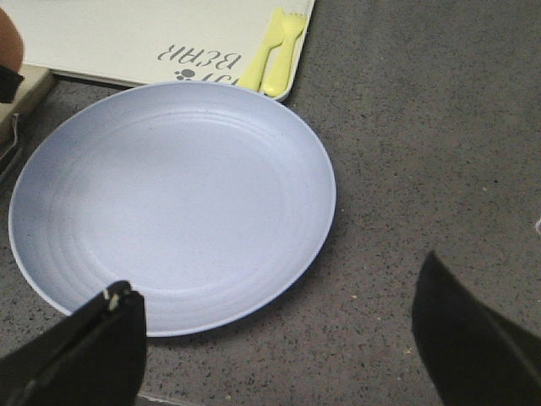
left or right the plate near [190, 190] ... left
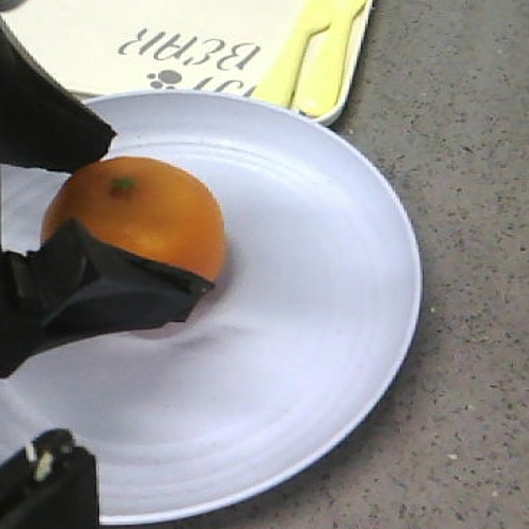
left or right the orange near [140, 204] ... left
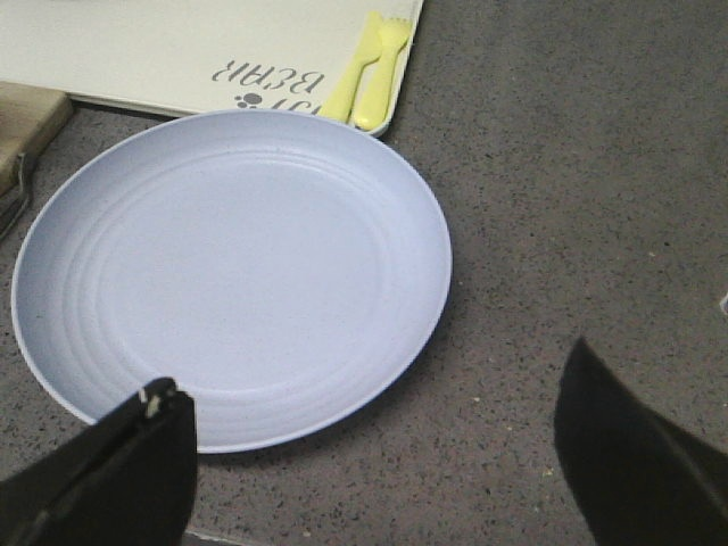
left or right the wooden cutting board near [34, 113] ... left
